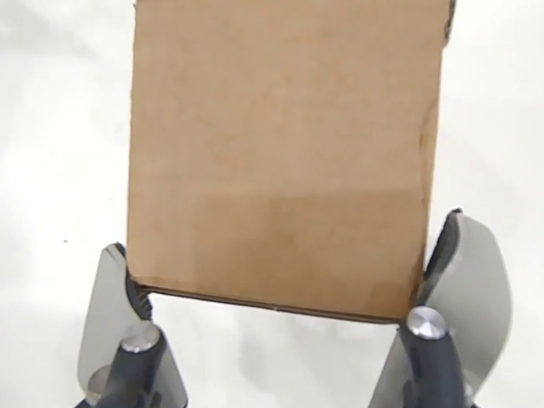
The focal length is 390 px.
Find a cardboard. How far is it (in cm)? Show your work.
Position in the image: (284, 112)
Edges: (131, 136), (434, 152)
Apparent size = sqrt((434 - 131)**2 + (152 - 136)**2) = 303 px
Actual size ~ 7.5 cm
Depth = focal length * actual size / apparent size = 390 * 7.5 / 303 = 9.7 cm
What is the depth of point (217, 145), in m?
0.095
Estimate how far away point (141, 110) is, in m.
0.098
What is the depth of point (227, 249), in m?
0.097
